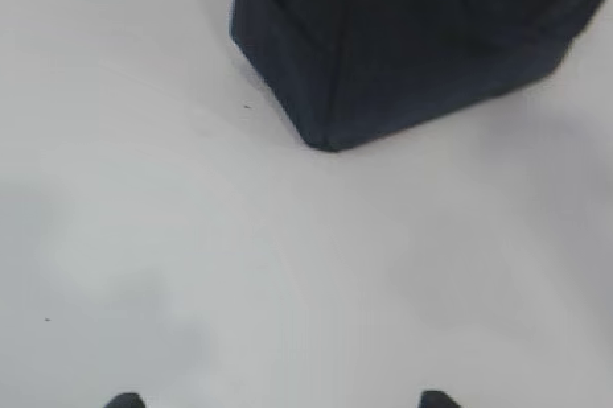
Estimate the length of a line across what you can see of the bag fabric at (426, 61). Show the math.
Physical size ≈ 20.3 cm
Edge pixels: (250, 61), (560, 61)
Size in pixels = 560 - 250 = 310 px
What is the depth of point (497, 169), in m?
0.438
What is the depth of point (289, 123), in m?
0.446
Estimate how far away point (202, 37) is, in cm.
48.2
